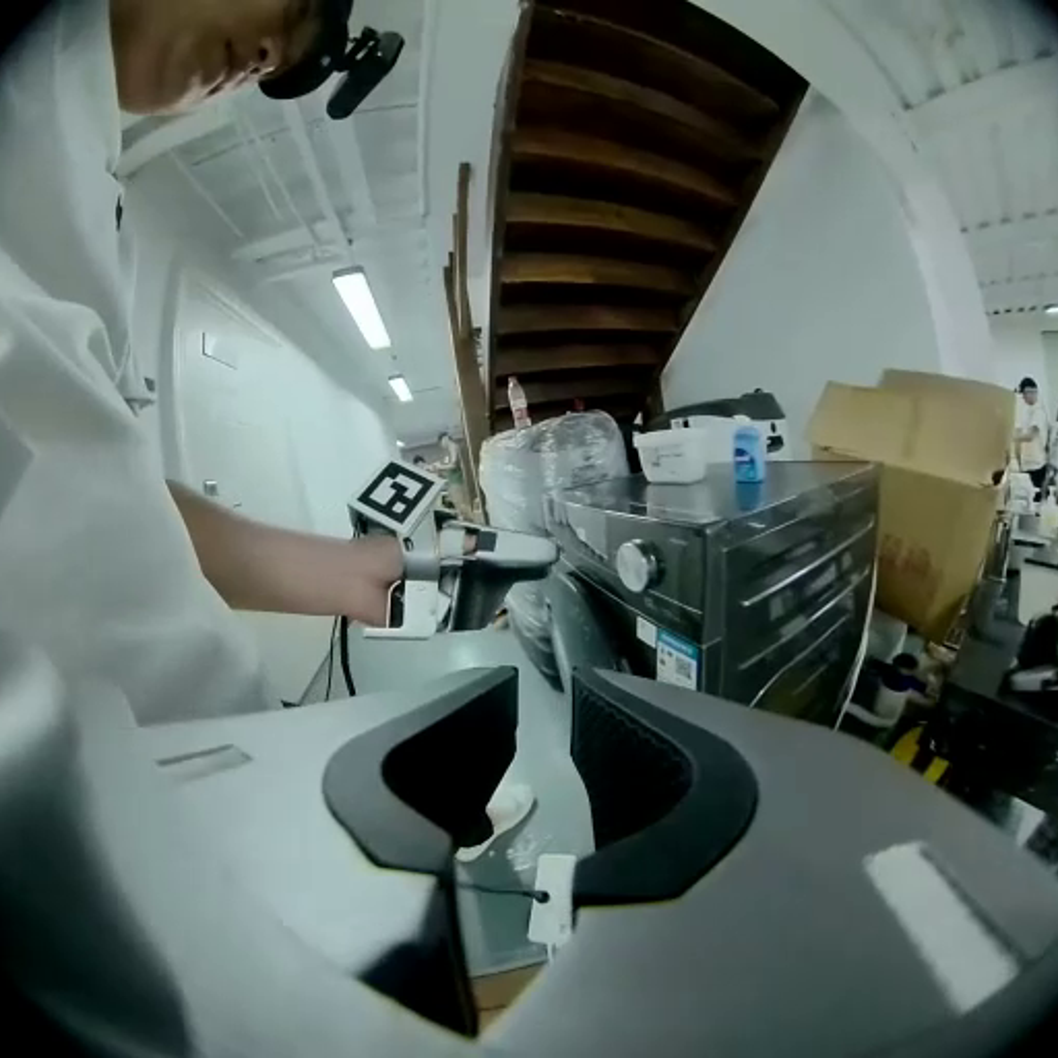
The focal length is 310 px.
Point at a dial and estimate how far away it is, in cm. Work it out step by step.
Pixel: (641, 561)
Opposite edges: (638, 540), (638, 592)
Apparent size = 592 - 540 = 52 px
True size ≈ 6.6 cm
Depth = focal length * true size / apparent size = 310 * 6.6 / 52 = 39.3 cm
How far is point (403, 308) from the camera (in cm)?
237.4
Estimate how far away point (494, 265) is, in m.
1.112
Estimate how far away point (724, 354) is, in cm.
156.7
